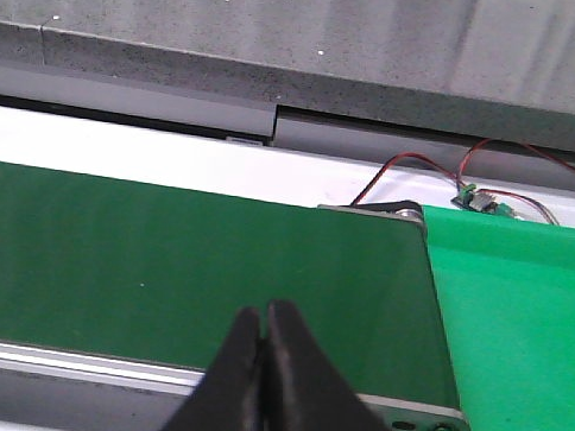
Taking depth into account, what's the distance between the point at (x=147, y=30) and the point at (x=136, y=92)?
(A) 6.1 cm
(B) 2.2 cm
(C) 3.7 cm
A
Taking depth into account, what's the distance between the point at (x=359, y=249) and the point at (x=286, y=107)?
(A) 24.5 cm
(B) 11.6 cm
A
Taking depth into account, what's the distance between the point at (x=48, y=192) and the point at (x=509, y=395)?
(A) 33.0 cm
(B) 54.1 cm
A
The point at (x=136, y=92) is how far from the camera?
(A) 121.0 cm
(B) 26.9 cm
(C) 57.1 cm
C
